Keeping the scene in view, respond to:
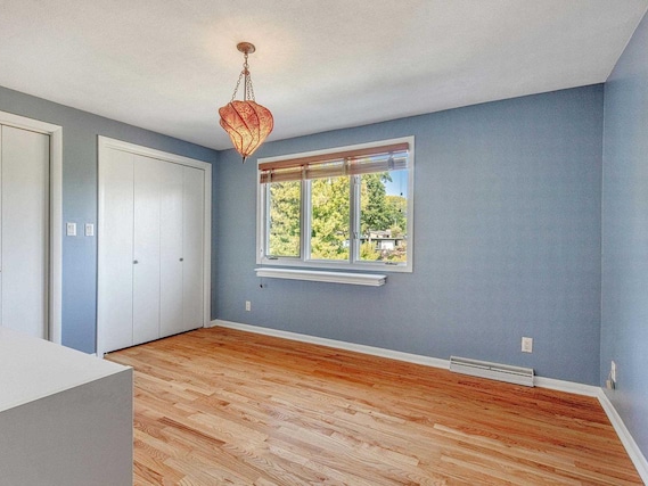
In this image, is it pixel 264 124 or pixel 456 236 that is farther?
pixel 456 236

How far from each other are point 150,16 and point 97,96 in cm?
140

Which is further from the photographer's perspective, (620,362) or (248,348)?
(248,348)

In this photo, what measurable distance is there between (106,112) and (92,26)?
1484mm

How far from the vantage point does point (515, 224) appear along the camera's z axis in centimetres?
288

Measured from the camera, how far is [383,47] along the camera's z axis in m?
2.14

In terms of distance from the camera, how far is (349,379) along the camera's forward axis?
2.89 m

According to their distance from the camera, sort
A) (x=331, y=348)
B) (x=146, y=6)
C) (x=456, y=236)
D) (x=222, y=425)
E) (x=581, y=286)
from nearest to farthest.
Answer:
(x=146, y=6)
(x=222, y=425)
(x=581, y=286)
(x=456, y=236)
(x=331, y=348)

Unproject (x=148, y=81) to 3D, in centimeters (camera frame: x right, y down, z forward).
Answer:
(-129, -119, 261)

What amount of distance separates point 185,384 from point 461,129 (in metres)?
3.09

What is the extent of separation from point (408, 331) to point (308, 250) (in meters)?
1.38

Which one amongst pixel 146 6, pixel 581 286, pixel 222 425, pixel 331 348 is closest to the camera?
pixel 146 6

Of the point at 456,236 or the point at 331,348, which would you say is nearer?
the point at 456,236

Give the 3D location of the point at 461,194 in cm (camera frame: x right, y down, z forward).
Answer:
(119, -42, 311)

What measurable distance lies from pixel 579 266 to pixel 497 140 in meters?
1.16

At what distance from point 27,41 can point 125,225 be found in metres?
1.85

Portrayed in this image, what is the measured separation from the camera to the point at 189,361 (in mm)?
3256

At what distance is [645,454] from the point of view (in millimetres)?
1757

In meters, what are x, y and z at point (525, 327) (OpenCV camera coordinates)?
(1.60, 0.67, 2.84)

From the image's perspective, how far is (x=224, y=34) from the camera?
6.59 ft

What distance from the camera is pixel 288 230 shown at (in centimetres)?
412

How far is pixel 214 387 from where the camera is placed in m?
2.69

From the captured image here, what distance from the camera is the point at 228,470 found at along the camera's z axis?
174 cm
